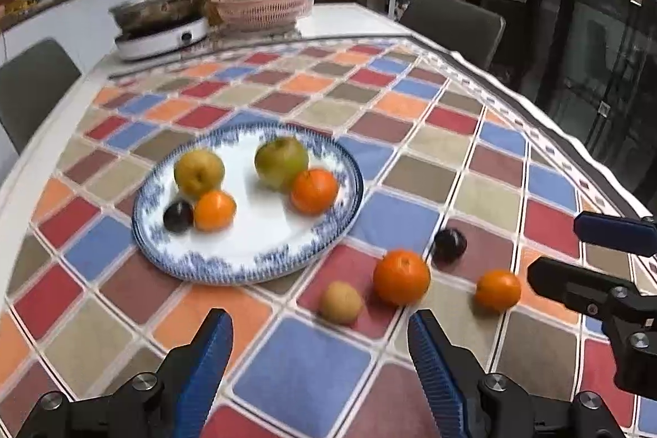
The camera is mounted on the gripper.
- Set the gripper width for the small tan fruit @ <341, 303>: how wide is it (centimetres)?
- ~2.7 cm
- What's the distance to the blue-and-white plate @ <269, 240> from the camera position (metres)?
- ~0.277 m
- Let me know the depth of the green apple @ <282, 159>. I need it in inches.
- ~11.5 in
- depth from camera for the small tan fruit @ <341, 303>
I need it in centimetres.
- ~21.7 cm
